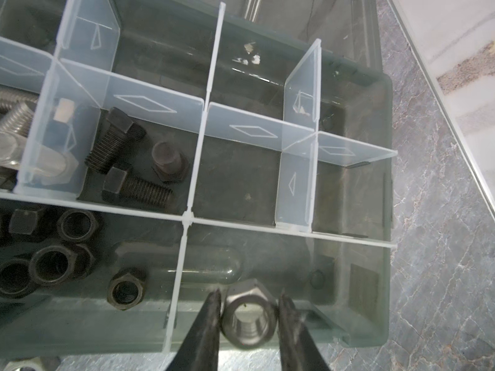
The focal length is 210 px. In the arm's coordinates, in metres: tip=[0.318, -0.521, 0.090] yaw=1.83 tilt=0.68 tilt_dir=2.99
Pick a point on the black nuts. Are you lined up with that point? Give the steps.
Black nuts: pixel (52, 261)
Spot straight below the gripper: (248, 303)
Offset right in the image ≈ -0.101 m
Offset up in the image ≈ 0.012 m
Image right, in the arm's axes = (cos(yaw), sin(yaw)) = (cos(1.83), sin(1.83)) = (-0.256, 0.967)
Image up, in the arm's axes = (-sin(yaw), cos(yaw)) = (-0.967, -0.256)
Move = offset right × image right + offset up × image up = -0.101 × (-0.256, 0.967) + 0.012 × (-0.967, -0.256) = (0.014, -0.101) m
New position = tip + move = (0.318, -0.521) + (0.014, -0.101) = (0.332, -0.622) m
Length of the move = √(0.014² + (-0.101)²) = 0.102 m
Lined up (within 0.02 m)? 0.102 ≥ 0.02, so no
